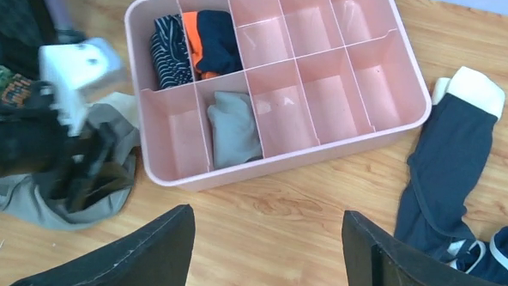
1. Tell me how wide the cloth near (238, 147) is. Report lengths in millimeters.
50 millimetres
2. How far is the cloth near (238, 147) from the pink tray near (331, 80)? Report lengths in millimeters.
162 millimetres
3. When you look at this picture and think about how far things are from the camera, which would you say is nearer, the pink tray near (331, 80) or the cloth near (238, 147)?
the cloth
